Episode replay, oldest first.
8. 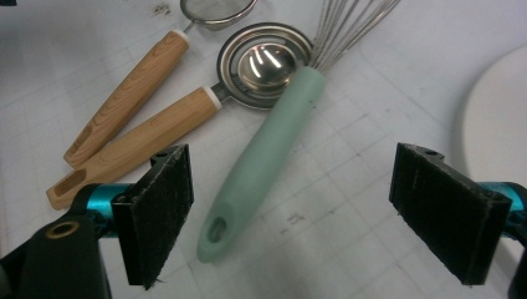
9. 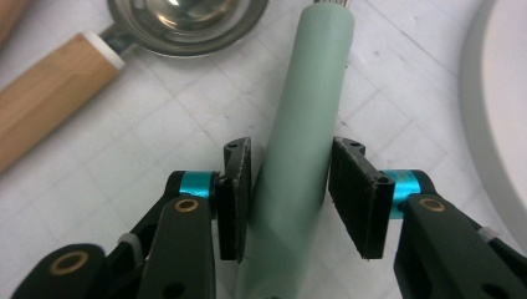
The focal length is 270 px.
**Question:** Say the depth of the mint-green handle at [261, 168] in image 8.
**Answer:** 14.8 centimetres

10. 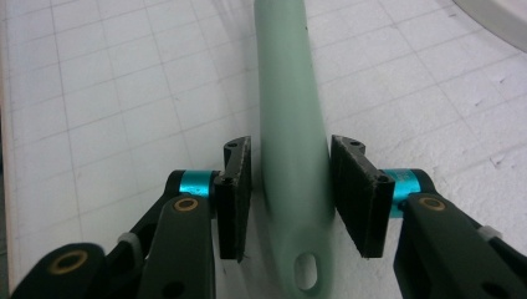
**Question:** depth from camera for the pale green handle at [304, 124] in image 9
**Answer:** 8.3 centimetres

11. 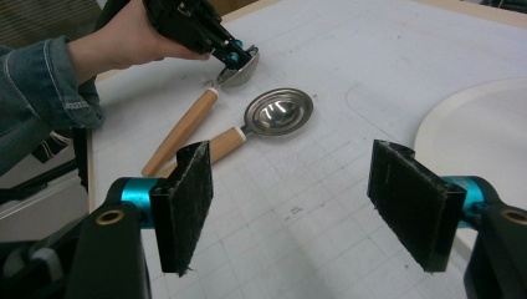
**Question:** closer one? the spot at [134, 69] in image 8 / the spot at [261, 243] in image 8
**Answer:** the spot at [261, 243] in image 8

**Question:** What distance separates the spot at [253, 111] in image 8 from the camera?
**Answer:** 19.3 centimetres

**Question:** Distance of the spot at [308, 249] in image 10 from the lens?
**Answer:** 7.6 centimetres

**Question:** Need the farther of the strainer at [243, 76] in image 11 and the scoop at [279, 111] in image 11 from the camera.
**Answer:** the strainer

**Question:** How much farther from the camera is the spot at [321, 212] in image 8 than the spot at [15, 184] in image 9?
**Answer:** 4.6 centimetres

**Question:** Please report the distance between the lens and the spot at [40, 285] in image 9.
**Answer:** 4.2 centimetres

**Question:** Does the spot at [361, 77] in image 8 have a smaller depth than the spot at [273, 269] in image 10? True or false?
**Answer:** false

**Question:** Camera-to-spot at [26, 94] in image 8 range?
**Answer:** 23.0 centimetres

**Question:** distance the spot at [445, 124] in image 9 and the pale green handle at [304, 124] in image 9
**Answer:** 7.6 centimetres

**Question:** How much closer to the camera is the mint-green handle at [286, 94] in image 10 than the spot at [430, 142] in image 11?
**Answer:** 12.6 centimetres

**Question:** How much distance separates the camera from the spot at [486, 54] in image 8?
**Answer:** 19.2 centimetres

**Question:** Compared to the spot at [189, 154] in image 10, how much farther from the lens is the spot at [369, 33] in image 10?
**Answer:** 2.1 centimetres

